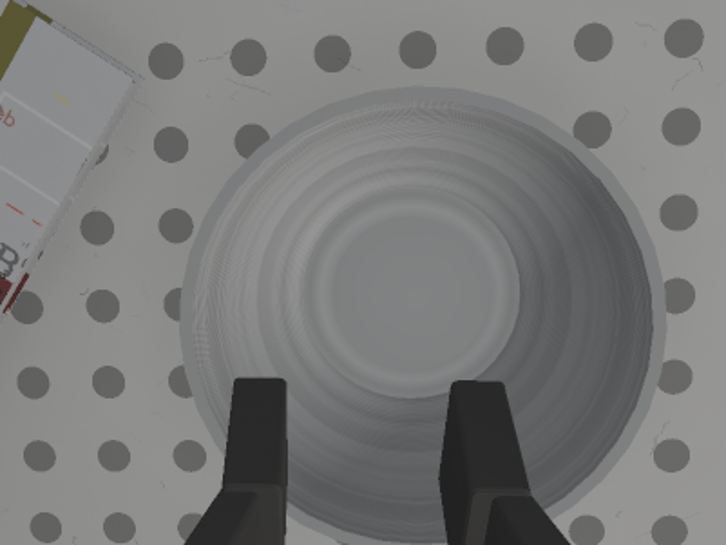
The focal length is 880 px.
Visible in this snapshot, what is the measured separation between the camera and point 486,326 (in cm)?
24.6

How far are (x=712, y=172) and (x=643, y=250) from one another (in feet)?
0.18

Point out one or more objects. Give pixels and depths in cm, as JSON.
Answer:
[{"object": "bowl", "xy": [422, 297], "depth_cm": 24.5}]

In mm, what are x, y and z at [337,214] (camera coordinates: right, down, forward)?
(-7, -16, 240)

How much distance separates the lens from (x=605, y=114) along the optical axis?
23.9 cm

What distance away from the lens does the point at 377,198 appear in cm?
23.9

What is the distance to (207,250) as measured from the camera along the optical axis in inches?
8.10

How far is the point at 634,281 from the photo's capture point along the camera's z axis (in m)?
0.21

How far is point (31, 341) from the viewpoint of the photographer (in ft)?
0.83

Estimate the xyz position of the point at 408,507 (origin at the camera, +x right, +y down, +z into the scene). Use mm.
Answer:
(11, 60, 228)

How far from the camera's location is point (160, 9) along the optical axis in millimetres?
234

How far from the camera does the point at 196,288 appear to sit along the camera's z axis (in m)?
0.21
